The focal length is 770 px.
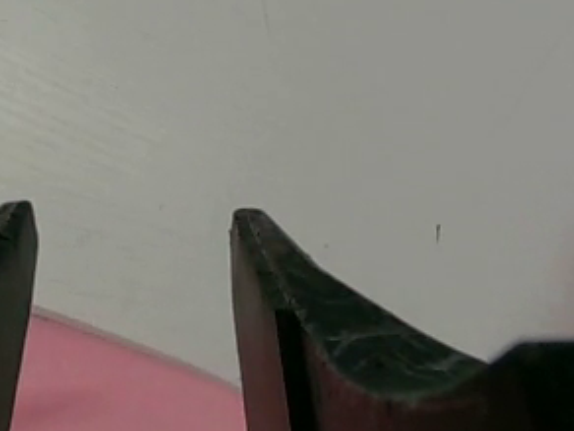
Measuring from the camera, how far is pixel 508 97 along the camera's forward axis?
0.429 metres

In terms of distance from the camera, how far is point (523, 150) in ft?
1.510

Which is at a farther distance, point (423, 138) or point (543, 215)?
point (543, 215)

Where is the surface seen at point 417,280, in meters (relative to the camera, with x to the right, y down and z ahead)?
(0.065, 0.032, 0.412)

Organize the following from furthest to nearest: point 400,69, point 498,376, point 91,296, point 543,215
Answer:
1. point 543,215
2. point 400,69
3. point 91,296
4. point 498,376

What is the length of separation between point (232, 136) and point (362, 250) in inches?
4.28

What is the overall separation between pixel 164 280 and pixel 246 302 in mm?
159

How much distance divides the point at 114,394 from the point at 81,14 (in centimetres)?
13.7

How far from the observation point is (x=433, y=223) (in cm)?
40.8

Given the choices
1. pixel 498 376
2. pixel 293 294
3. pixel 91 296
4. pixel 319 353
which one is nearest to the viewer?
pixel 498 376

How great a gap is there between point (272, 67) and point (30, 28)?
10.4 cm

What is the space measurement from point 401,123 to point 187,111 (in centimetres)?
13.0

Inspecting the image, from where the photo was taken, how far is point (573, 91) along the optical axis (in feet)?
1.592

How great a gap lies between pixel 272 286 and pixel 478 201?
0.349 meters

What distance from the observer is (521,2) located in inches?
16.21

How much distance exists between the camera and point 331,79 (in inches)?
12.46

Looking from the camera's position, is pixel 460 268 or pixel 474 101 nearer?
pixel 474 101

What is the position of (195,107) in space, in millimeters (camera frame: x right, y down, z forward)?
(-32, -38, 266)

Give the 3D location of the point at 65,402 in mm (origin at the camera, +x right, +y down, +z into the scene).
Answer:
(-76, 64, 263)

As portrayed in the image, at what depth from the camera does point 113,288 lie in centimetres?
26.3

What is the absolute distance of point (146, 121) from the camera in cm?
25.2

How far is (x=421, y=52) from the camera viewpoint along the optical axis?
0.358 metres

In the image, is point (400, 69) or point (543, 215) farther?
point (543, 215)
